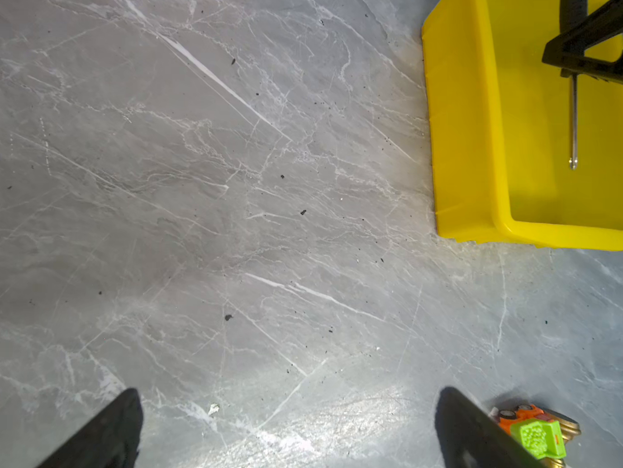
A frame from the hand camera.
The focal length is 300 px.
In the gripper's frame, the yellow bin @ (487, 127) sits relative to its pointing line, up or down, at 0.05m up.
The yellow bin is positioned to the gripper's right.
By my estimate, the yellow bin is 0.24m from the camera.
